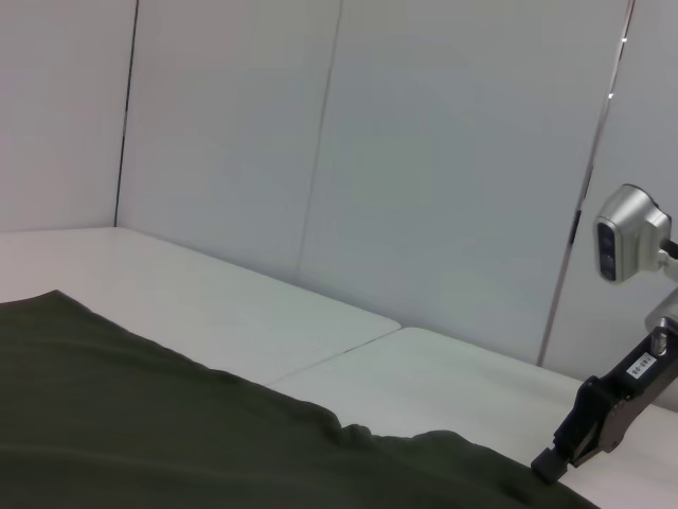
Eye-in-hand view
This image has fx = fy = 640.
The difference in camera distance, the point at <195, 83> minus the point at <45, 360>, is eighteen inches.
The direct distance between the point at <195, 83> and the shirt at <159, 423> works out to twenty-six inches.
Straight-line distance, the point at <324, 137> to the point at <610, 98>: fifteen inches.
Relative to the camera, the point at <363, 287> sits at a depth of thirty-five inches.
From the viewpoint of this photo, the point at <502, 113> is thirty-one inches away.
